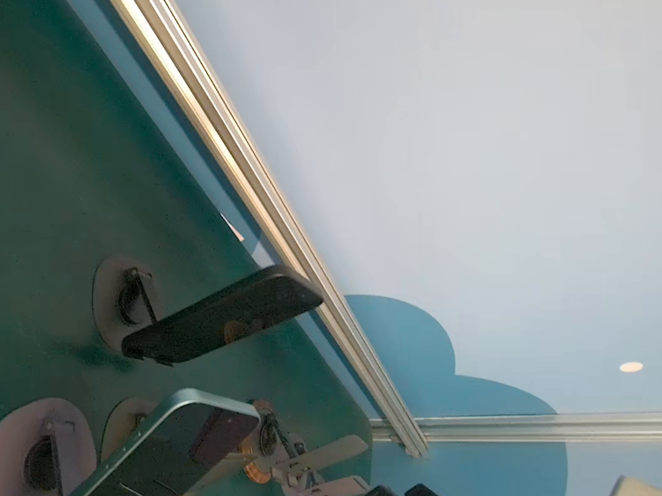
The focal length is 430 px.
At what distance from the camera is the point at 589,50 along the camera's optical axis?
0.404m

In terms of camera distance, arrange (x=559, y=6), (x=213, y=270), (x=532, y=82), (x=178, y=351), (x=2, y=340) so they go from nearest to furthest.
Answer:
(x=2, y=340) < (x=178, y=351) < (x=559, y=6) < (x=532, y=82) < (x=213, y=270)

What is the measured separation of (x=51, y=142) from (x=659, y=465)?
921 mm

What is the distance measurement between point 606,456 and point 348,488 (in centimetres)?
49.0

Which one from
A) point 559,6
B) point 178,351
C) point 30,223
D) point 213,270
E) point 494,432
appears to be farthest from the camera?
point 494,432

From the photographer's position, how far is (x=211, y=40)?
388 mm

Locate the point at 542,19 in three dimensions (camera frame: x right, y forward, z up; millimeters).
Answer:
(141, 388, 147)

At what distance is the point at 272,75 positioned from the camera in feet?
1.349

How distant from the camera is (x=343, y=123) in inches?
17.52

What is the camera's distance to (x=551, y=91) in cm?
42.5

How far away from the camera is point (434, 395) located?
2.644 ft

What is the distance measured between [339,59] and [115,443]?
35.0cm

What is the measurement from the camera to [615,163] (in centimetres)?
47.2

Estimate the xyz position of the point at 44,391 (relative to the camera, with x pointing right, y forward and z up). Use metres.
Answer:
(-0.194, 0.247, -0.089)

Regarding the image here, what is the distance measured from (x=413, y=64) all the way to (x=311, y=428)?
0.450 metres

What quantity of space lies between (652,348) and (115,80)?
0.715 m

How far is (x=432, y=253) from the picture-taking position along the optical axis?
562mm

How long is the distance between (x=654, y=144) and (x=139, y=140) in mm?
445

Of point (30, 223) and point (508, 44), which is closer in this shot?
point (30, 223)

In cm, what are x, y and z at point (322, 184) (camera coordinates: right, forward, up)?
(-1.5, 49.3, 5.9)

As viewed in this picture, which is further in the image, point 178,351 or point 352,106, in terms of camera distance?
point 352,106

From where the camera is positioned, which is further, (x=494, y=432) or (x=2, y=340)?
(x=494, y=432)

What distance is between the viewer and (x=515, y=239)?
0.540 meters
